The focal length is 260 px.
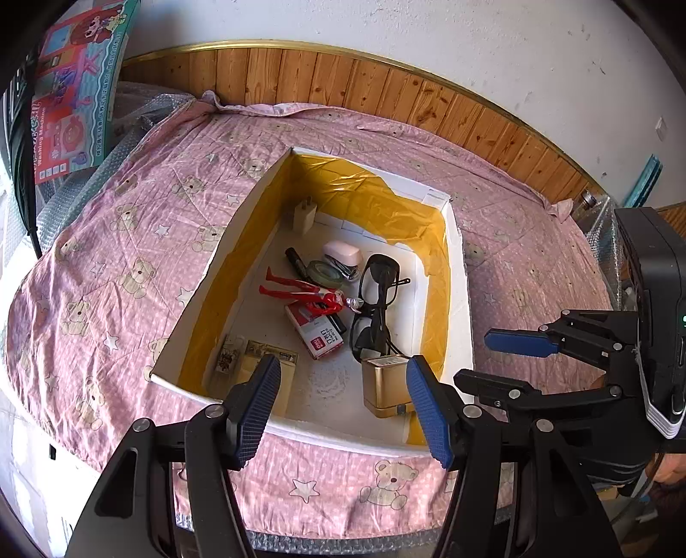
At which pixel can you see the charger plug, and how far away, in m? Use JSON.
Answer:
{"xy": [305, 215], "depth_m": 0.352}

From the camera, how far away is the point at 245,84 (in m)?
0.515

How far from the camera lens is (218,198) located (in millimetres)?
386

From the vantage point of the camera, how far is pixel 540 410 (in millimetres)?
95

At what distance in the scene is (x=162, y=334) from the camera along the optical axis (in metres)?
0.257

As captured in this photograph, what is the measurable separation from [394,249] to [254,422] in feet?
1.195

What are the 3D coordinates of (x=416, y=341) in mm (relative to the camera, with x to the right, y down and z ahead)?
(92, 62, 315)

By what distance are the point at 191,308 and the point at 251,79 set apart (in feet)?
2.226

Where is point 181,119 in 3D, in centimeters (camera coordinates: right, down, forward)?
(-38.7, -41.1, 44.2)

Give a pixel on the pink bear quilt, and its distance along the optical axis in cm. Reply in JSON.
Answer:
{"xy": [129, 241], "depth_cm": 30.4}

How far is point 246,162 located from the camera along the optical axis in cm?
44.4

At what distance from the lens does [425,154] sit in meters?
0.636

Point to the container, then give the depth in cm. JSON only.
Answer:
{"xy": [461, 275], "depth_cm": 24.1}

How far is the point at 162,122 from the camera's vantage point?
16.12 inches

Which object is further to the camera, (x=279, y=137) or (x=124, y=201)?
(x=279, y=137)

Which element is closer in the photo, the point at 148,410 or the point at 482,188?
the point at 148,410

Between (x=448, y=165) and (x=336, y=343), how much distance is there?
2.052 ft

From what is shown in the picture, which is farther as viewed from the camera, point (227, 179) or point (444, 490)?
point (227, 179)

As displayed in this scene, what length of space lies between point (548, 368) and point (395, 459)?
328 mm

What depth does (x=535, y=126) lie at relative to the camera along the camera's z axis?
1.717 feet
